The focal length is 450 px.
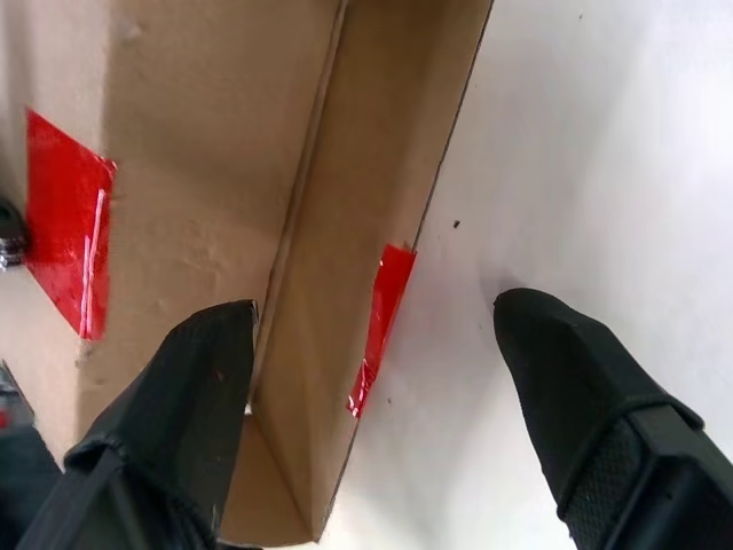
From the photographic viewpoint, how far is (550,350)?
0.077m

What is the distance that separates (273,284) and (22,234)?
65 millimetres

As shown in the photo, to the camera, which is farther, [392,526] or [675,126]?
[392,526]

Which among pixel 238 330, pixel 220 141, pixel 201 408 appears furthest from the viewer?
pixel 220 141

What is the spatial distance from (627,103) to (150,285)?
110 mm

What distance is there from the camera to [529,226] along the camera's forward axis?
102mm

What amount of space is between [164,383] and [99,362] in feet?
0.156

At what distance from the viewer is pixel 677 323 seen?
8.9 cm

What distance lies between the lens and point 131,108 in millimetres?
86

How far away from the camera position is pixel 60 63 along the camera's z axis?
90mm

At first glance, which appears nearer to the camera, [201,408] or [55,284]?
[201,408]

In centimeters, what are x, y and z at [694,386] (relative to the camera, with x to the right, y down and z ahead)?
(6.6, 2.3, 8.8)

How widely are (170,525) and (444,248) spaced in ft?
0.262

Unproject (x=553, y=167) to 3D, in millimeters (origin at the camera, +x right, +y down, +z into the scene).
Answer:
(42, -23, 97)

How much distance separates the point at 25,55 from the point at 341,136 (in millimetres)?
75

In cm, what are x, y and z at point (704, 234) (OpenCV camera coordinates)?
(6.5, -0.7, 8.4)

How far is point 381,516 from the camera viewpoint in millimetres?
139

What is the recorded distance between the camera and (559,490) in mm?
71

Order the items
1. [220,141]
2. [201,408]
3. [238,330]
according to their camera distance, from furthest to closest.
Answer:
[220,141] > [238,330] > [201,408]

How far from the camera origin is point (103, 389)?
104 millimetres

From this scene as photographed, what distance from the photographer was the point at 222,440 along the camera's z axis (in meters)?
0.075

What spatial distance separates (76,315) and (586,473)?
0.101 m
